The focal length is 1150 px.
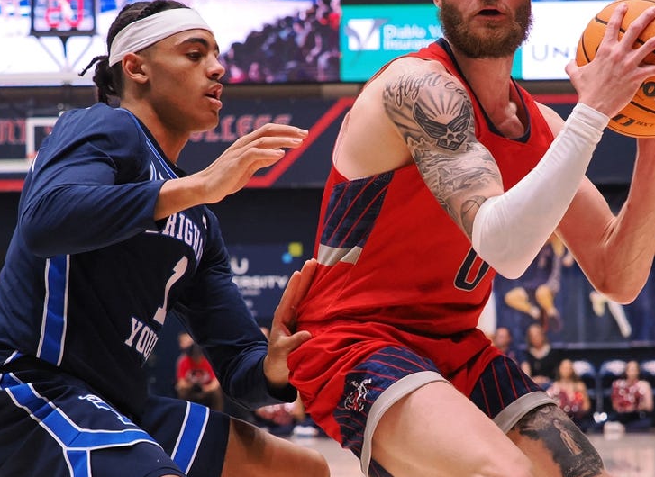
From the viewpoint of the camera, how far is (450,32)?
3300mm

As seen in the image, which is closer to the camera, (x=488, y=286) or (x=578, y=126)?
(x=578, y=126)

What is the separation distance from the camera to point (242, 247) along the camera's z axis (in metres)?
15.8

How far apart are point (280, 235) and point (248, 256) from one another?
1.78ft

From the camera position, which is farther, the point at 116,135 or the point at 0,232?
the point at 0,232

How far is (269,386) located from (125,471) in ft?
2.45

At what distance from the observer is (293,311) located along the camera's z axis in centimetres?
343

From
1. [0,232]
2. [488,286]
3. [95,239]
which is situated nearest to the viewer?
[95,239]

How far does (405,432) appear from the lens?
9.47 ft

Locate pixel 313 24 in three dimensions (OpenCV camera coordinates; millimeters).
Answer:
(-181, -2891, 15607)

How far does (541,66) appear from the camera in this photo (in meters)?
15.5

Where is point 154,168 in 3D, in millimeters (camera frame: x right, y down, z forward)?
(-482, -195, 3233)

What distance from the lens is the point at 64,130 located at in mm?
3106

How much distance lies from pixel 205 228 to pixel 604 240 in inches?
47.9

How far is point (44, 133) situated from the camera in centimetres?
1286

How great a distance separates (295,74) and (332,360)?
1270 centimetres

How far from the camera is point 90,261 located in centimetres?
314

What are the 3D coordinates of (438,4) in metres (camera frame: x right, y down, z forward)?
(0.33, -0.69, 3.40)

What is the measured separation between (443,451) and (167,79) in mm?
1387

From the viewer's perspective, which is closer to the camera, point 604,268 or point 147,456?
point 147,456

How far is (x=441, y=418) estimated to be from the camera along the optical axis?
9.31 feet

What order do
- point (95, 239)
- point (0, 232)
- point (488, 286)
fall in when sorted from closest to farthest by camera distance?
point (95, 239) → point (488, 286) → point (0, 232)

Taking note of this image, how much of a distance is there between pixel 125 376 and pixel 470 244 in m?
1.03
